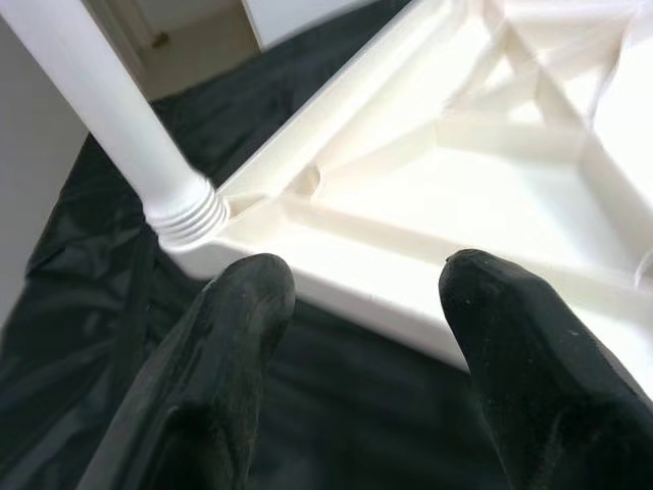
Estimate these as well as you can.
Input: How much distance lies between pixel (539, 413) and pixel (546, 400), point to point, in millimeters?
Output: About 3 mm.
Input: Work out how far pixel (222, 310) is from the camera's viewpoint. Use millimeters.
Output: 69 mm, roughly.
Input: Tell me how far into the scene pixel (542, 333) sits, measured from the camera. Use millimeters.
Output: 64 mm or so.
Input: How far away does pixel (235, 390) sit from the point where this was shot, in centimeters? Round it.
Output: 6 cm, roughly.
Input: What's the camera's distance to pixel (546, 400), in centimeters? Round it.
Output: Looks like 6 cm.
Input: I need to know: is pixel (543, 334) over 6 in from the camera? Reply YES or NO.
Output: NO
